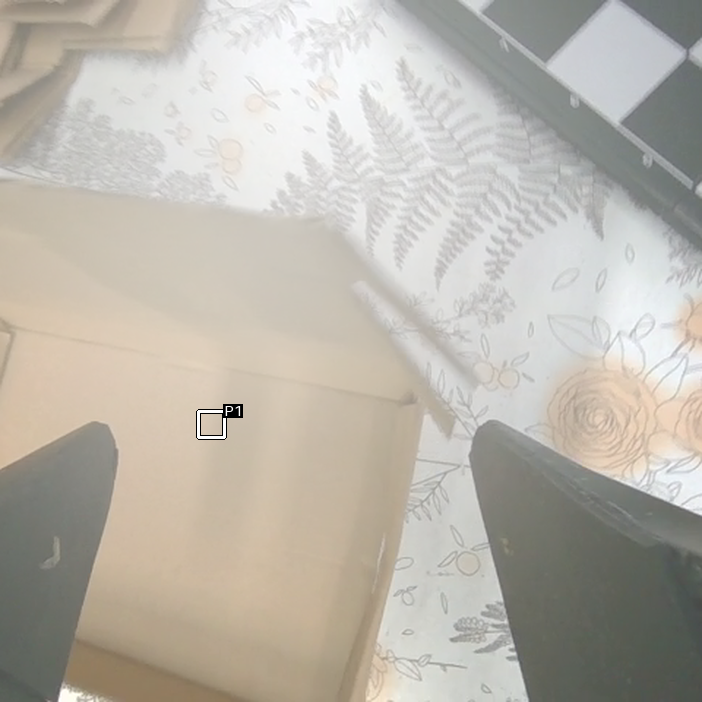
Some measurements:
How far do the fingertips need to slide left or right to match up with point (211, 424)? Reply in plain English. It's 4 cm left.
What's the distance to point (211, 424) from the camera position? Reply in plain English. Maybe 28 cm.
